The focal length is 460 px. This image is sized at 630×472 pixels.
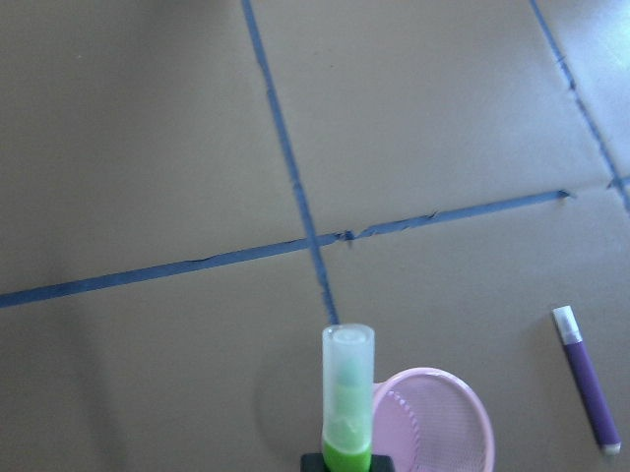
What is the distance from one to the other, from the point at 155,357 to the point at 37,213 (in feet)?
0.469

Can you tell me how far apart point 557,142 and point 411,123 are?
0.175 metres

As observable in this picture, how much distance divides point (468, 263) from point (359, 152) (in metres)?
0.146

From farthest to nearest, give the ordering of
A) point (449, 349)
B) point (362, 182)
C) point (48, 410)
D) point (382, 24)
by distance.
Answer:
point (382, 24) → point (362, 182) → point (449, 349) → point (48, 410)

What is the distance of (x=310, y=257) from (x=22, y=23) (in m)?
0.319

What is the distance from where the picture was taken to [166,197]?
379mm

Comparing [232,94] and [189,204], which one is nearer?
[189,204]

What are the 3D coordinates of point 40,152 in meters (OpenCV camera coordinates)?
(-0.219, -0.069, 0.364)

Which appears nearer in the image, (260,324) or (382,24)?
(260,324)

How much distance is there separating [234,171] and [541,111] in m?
0.352

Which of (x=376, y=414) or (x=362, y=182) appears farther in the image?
(x=362, y=182)

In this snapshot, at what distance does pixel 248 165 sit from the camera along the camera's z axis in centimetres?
40.5

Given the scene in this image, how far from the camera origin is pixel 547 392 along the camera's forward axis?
1.352 feet

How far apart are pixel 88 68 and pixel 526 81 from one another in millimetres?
453

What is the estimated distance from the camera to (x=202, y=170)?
39.3 cm

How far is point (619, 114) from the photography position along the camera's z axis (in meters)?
0.541

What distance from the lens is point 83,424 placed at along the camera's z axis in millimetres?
318

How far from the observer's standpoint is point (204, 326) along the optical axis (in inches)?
14.03

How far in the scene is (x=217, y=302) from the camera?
1.195 feet

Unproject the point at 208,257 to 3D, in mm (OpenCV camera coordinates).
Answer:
(-87, 15, 373)

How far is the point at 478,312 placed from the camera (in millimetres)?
419

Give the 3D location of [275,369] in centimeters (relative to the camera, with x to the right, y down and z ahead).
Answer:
(-3.2, 10.3, 36.0)

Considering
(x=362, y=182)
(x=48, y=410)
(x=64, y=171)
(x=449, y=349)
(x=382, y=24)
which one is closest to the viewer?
(x=48, y=410)
